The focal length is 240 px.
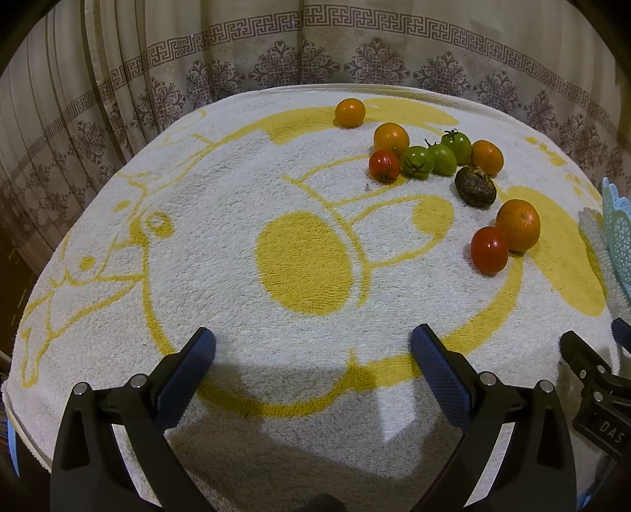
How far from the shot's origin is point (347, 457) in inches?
3.00

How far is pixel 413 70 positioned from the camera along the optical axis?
36.0cm

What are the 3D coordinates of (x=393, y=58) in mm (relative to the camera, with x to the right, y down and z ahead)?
(169, -421, 355)

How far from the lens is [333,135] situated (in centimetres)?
23.7

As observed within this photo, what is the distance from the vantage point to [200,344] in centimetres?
9.3

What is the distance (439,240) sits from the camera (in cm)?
14.4

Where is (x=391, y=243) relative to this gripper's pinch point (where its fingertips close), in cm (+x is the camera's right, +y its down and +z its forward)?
(4.9, -4.5, 1.4)

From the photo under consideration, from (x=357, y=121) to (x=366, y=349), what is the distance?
24.5cm

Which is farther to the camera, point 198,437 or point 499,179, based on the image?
point 499,179

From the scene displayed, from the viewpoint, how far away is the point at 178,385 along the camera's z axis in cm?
7.0

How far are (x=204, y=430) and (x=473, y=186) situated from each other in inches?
9.21

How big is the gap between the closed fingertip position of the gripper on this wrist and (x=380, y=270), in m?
0.048

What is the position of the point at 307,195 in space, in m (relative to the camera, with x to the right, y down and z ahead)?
(-0.004, -0.047, 0.174)

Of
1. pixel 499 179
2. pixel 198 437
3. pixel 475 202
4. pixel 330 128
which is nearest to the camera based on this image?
pixel 198 437

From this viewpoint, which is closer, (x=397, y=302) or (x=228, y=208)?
(x=397, y=302)

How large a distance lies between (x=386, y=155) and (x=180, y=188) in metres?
0.180

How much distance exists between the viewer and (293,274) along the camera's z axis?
0.435 ft

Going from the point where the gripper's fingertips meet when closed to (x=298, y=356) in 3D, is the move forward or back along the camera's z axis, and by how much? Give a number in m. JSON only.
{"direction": "back", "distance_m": 0.025}

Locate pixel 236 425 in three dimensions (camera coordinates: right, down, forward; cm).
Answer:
(-3.4, 7.4, 8.5)

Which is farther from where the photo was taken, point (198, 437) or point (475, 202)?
point (475, 202)

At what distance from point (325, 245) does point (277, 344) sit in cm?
6.5

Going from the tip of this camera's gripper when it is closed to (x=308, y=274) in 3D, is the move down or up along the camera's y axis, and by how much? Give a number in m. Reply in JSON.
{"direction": "up", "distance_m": 0.027}

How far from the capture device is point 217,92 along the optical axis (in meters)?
0.426

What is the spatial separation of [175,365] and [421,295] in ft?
0.399

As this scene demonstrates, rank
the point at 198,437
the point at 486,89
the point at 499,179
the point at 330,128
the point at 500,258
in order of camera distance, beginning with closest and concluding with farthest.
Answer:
the point at 198,437 → the point at 500,258 → the point at 499,179 → the point at 330,128 → the point at 486,89

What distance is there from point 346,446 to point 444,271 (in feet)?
0.357

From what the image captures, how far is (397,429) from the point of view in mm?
82
